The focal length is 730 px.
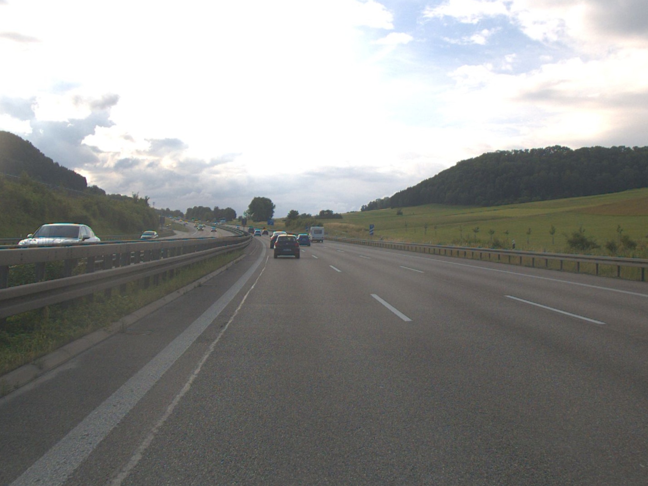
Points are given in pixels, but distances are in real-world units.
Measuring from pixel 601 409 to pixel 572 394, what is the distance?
0.61 m

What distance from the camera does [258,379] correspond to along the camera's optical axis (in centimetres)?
777

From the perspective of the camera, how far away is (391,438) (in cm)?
552

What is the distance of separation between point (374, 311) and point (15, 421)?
9.55m

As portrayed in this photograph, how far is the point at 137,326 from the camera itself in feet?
38.9

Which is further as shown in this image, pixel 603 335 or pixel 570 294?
pixel 570 294

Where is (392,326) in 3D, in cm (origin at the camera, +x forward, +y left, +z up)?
(1235, -115, -133)

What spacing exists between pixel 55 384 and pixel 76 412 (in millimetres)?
1155

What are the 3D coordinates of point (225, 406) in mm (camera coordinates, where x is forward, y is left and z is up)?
(6507, 873, -1377)

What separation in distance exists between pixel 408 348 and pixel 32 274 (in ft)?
20.1

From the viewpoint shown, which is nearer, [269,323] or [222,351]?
[222,351]

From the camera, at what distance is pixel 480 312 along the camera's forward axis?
14.7 metres

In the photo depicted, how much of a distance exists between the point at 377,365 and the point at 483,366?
49.9 inches

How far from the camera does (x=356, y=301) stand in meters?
16.8

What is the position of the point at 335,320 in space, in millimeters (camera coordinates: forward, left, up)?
(13093, -206, -1312)

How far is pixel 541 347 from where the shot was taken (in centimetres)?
1023

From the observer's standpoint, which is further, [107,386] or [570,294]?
[570,294]

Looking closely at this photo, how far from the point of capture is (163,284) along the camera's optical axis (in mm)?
20081

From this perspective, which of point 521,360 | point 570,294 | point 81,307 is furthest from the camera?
point 570,294

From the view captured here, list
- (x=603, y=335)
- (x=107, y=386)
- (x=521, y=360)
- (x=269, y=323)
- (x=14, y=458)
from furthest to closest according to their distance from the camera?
(x=269, y=323)
(x=603, y=335)
(x=521, y=360)
(x=107, y=386)
(x=14, y=458)

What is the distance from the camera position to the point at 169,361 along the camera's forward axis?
8.68m

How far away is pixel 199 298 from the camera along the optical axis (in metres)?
17.1

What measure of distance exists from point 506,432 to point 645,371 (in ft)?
11.6
